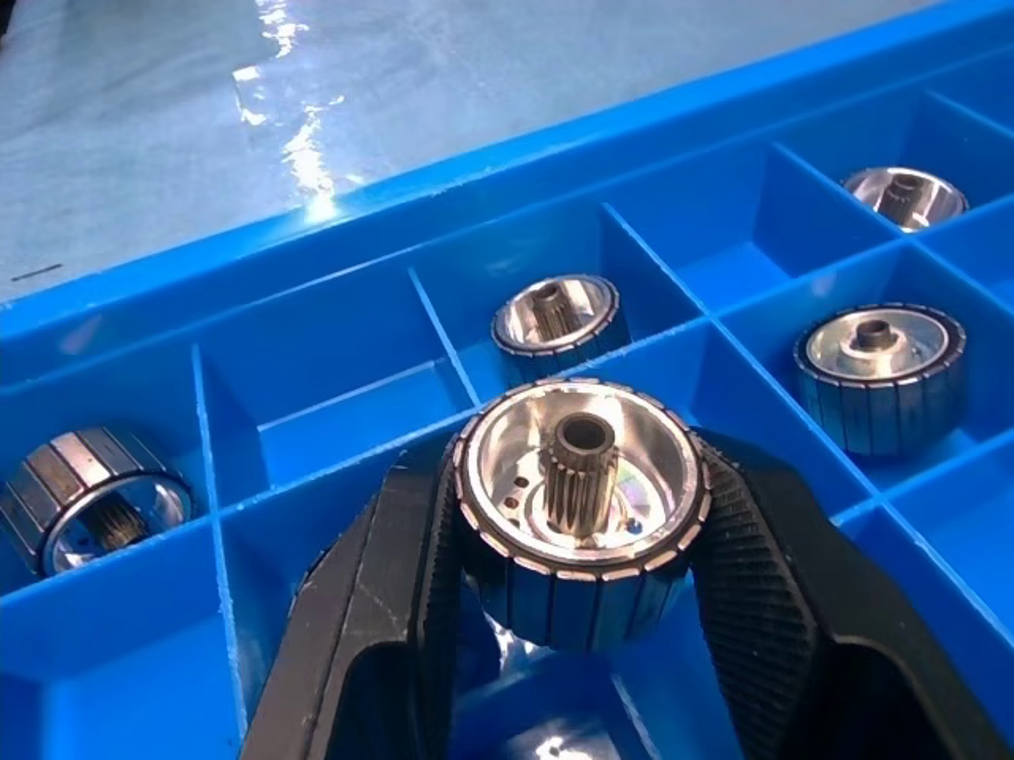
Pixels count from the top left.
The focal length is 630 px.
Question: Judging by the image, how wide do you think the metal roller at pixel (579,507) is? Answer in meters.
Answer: ~0.032m.

